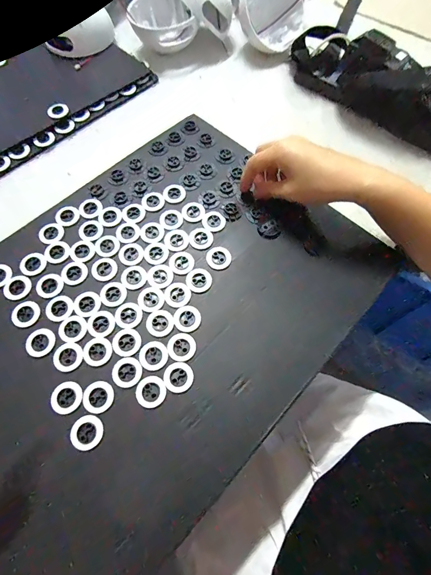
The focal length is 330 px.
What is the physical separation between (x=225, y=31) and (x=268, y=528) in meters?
0.730

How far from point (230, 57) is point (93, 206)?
360 mm

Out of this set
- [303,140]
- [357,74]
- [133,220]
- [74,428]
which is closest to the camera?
[74,428]

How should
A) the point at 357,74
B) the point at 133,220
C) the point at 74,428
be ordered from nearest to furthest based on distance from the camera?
the point at 74,428 < the point at 133,220 < the point at 357,74

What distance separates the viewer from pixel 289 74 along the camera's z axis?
0.512 meters

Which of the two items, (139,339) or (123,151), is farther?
(123,151)

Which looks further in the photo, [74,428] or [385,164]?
[385,164]

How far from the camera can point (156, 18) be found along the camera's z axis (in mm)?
524

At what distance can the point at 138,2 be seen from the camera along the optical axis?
503 millimetres

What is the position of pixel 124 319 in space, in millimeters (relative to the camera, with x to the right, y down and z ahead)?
(-97, 34, 347)

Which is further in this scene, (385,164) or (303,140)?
(385,164)

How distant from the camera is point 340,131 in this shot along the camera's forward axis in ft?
1.565

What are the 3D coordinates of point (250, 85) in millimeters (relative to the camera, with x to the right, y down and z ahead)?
(56, -325, 514)

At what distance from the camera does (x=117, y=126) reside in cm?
47.2

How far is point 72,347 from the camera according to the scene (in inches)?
13.19

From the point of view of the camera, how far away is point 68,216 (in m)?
0.397

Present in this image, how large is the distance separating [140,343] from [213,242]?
0.143m

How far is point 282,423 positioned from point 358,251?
276mm

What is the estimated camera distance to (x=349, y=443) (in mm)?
467

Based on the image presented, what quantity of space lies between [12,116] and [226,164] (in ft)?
0.992

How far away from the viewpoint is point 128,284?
36.4 centimetres

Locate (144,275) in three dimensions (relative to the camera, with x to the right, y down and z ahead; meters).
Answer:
(-0.080, -0.014, 0.368)

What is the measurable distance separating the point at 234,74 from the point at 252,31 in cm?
6.2
